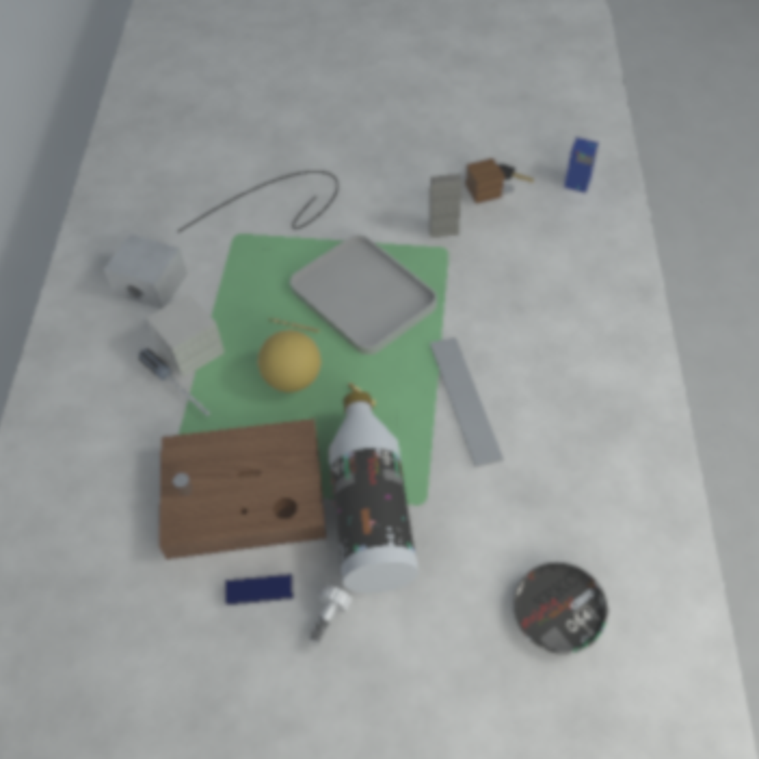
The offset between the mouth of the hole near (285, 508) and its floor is 0.8 inches.
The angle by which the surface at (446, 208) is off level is 90 degrees.
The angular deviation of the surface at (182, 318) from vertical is 90 degrees.
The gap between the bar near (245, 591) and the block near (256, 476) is 1.3 inches.
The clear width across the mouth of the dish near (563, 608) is 3.3 inches.
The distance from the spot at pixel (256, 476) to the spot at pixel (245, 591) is 4.4 inches.
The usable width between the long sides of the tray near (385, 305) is 4.4 inches.
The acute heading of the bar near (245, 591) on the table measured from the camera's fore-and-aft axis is 88 degrees.
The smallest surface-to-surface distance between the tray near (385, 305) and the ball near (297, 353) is 1.8 inches.
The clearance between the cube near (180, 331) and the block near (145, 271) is 1.7 inches.
